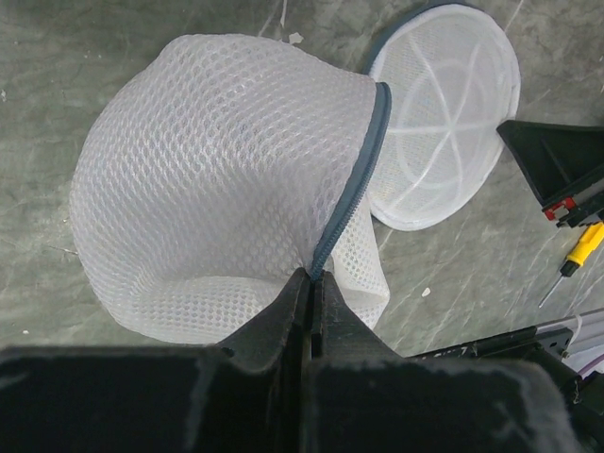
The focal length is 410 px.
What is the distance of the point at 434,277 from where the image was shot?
36.4 centimetres

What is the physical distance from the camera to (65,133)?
0.665ft

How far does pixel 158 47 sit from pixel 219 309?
132 mm

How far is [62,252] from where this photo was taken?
222 millimetres

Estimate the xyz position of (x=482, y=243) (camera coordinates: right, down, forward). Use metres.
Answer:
(0.173, 0.016, 0.376)

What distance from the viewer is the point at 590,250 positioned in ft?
1.465

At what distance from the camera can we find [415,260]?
34.4 centimetres

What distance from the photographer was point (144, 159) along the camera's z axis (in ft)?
0.513

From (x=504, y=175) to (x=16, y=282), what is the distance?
1.192 feet

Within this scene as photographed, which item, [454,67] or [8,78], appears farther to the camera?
[454,67]

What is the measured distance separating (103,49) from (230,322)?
0.140 m

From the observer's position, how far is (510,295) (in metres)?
0.433

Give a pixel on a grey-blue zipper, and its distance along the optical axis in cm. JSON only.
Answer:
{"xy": [359, 170], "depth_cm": 14.4}

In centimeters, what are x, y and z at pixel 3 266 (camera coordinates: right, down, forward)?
(-14.8, 2.0, 21.3)

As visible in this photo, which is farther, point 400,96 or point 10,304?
point 400,96

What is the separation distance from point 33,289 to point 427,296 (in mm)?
298

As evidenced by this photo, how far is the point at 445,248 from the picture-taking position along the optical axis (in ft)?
1.165

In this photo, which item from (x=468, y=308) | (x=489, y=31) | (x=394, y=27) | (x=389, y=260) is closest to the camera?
(x=394, y=27)
